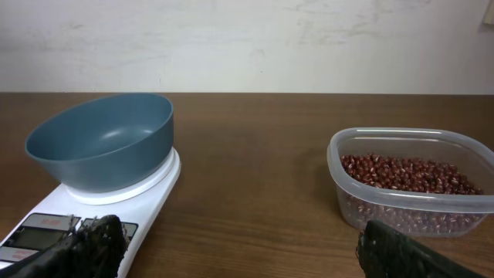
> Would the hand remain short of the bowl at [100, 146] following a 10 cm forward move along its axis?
Yes
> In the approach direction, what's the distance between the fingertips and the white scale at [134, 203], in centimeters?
16.5 cm forward.
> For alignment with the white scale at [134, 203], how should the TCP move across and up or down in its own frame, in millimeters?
To line the gripper up with the white scale at [134, 203] in its own frame, it should move 132 mm to the left and 122 mm down.
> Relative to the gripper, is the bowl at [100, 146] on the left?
Yes
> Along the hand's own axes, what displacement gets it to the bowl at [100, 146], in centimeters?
In the end effector's own frame, reaching the bowl at [100, 146] takes a move of 21.3 cm to the left, 9.1 cm down and 25.4 cm forward.
